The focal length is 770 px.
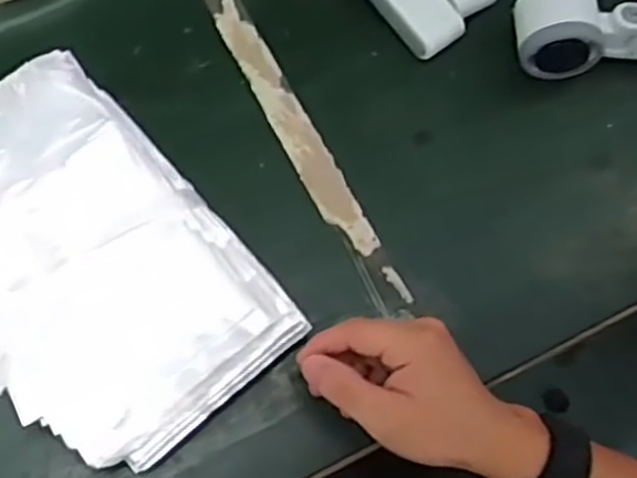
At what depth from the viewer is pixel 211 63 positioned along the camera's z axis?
57.2 centimetres

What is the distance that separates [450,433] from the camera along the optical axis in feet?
1.416

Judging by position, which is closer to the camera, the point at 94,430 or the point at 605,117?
the point at 94,430

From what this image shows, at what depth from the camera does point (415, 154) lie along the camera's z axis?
2.003ft

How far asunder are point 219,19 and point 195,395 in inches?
11.47

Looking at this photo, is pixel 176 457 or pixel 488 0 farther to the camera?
pixel 488 0

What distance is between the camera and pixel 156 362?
45.4 centimetres

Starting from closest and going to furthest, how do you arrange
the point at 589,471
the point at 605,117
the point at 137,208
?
1. the point at 589,471
2. the point at 137,208
3. the point at 605,117

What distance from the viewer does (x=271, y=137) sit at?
1.821ft

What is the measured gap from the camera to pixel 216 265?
0.477 metres

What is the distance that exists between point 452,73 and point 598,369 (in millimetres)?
831

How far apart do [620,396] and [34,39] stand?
42.59 inches

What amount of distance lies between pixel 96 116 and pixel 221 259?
126 millimetres

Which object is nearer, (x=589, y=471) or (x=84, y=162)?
(x=589, y=471)

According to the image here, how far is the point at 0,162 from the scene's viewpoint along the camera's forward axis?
484 millimetres

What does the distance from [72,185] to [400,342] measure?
224 mm

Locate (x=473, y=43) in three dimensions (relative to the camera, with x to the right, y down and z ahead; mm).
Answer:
(117, -147, 581)

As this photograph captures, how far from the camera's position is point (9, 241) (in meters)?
0.463

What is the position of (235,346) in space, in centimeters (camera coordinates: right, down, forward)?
(-5.1, 6.5, 46.4)

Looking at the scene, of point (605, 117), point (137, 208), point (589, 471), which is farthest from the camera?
point (605, 117)

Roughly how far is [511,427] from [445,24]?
0.982 ft

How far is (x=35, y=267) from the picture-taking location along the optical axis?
18.11 inches

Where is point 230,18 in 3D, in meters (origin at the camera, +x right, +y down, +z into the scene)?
(-0.067, -0.169, 0.585)
